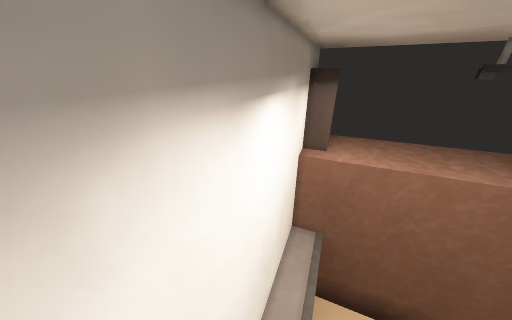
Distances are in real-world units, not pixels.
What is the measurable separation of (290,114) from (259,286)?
0.73 meters

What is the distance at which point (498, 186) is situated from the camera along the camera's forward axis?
0.88 m

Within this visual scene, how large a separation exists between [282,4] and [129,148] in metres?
0.44

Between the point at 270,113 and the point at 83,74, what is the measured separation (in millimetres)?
451

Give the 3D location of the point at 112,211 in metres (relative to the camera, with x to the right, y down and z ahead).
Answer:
(-0.132, 0.048, 0.174)

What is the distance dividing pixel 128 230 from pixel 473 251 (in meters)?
1.63

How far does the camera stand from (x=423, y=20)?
57.8 centimetres

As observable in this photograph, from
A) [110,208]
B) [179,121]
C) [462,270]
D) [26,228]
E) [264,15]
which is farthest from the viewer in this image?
[462,270]

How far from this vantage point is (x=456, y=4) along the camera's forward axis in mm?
429

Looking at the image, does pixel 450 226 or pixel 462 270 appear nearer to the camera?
pixel 450 226

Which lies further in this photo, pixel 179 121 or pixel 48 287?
pixel 179 121

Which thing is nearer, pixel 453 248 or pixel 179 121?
pixel 179 121

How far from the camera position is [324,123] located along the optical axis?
118.8cm

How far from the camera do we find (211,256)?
14.23 inches

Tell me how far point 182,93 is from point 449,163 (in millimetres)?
1476

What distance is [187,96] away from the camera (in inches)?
9.35

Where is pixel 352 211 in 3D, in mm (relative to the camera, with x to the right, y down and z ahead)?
(624, 333, 1220)

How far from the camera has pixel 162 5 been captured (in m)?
0.19

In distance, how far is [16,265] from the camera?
123 mm

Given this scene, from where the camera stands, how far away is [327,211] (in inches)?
50.87

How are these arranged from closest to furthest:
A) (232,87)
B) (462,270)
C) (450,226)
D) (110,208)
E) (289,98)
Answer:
(110,208), (232,87), (289,98), (450,226), (462,270)

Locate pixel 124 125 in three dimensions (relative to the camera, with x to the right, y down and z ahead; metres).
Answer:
(-0.120, -0.031, 0.172)

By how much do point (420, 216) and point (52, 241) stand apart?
57.12 inches
